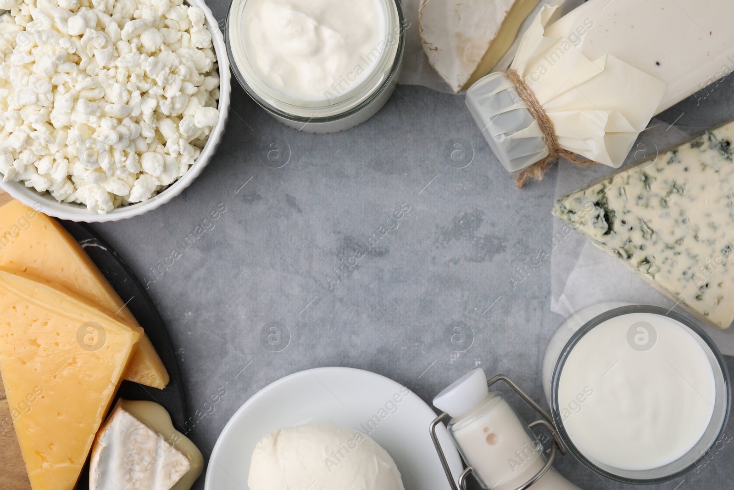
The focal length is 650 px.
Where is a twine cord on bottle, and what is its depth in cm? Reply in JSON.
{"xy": [547, 133], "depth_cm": 28.1}
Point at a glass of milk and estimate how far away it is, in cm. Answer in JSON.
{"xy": [636, 391], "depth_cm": 26.9}
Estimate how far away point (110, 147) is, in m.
0.27
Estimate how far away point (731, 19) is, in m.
0.27
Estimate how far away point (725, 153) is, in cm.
28.7
